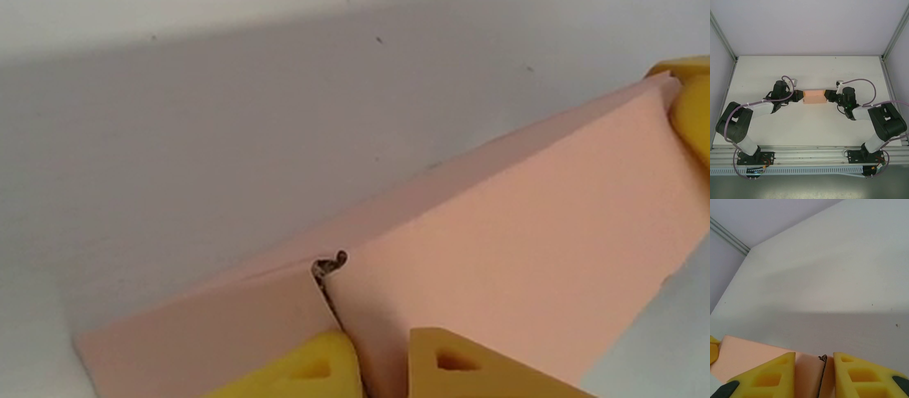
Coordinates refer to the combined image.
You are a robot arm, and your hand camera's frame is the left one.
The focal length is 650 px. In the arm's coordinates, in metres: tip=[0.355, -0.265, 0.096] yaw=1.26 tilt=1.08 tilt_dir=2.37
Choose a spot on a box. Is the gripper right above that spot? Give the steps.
Box: at (535, 231)
Going straight down, the gripper lands at: (138, 396)
Error right in the image ≈ 0.032 m
Error up in the image ≈ 0.026 m
Image right, in the arm's axes = (cos(yaw), sin(yaw)) = (cos(1.26), sin(1.26)) = (0.306, 0.952)
Image up, in the arm's axes = (-sin(yaw), cos(yaw)) = (-0.952, 0.306)
Move = error right × image right + error up × image up = 0.032 × (0.306, 0.952) + 0.026 × (-0.952, 0.306) = (-0.015, 0.038) m
Goal = tip + move = (0.355, -0.265) + (-0.015, 0.038) = (0.340, -0.227) m
Distance to move = √((-0.015)² + 0.038²) = 0.041 m
Lined up (within 0.02 m)? 0.041 ≥ 0.02, so no
